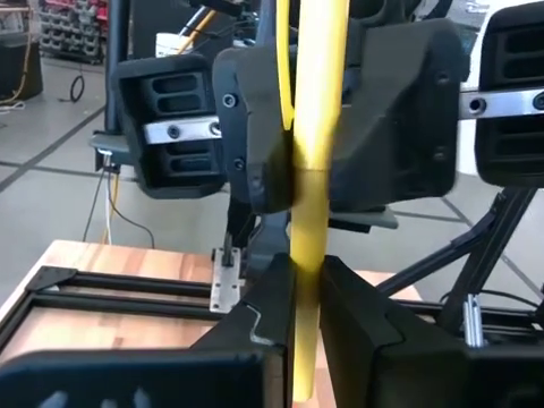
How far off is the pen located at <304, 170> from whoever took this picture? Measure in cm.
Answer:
Maybe 9.3 centimetres.
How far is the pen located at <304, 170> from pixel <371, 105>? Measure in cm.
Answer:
~2.6 centimetres
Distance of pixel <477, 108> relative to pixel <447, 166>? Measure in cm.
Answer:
Approximately 2.7 centimetres.
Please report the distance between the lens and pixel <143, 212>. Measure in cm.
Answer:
The depth is 240.4 centimetres.
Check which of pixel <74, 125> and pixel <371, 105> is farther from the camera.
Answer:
That would be pixel <74, 125>.
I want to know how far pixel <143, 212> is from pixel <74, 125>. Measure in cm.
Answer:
Best guess: 166.5 centimetres.
